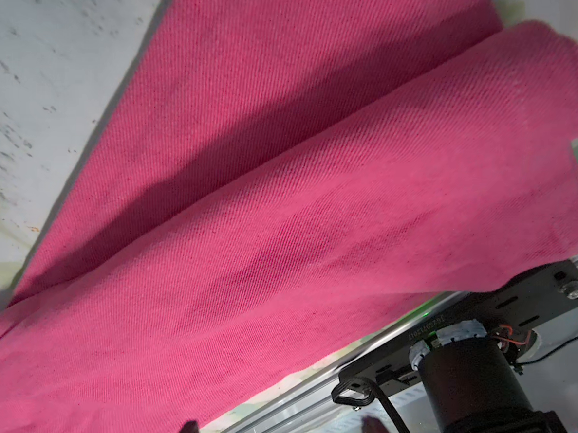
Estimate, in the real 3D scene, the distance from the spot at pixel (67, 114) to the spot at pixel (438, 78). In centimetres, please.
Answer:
about 14.6 centimeters
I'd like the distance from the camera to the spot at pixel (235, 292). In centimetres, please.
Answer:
about 18.1 centimeters
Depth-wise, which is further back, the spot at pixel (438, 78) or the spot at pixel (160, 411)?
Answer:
the spot at pixel (160, 411)
